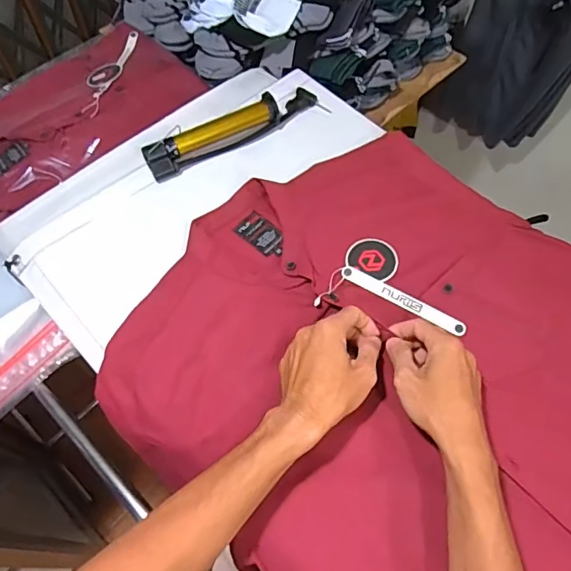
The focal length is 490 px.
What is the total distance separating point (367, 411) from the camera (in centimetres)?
48.3

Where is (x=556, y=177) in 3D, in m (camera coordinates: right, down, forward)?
(0.810, -0.323, 1.482)

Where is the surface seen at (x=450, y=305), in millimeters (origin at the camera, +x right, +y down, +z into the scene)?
(182, 22, 540)

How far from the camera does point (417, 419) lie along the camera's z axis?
426 mm

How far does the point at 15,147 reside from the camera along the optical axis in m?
0.676

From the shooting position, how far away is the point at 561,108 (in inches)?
54.67

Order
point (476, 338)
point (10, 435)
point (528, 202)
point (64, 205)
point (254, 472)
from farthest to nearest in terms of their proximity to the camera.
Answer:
1. point (528, 202)
2. point (10, 435)
3. point (64, 205)
4. point (476, 338)
5. point (254, 472)

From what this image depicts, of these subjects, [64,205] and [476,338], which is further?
[64,205]

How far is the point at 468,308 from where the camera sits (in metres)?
0.538

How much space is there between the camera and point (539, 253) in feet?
1.812

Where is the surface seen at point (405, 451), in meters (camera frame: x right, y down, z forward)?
(0.114, 0.157, 0.463)

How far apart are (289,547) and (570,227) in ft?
4.767

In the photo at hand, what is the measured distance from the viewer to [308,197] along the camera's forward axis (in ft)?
1.984

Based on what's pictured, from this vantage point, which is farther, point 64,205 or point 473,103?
point 473,103

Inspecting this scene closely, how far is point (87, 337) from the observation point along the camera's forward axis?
1.751ft

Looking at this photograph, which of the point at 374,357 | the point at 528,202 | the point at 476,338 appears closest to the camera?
the point at 374,357

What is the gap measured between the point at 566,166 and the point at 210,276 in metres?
1.328

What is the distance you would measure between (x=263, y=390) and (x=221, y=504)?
0.135m

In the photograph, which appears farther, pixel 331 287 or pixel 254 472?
pixel 331 287

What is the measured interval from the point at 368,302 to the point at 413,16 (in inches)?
21.05

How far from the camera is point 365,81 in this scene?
784 millimetres

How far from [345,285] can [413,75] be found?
1.717 ft

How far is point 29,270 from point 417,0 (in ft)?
2.292
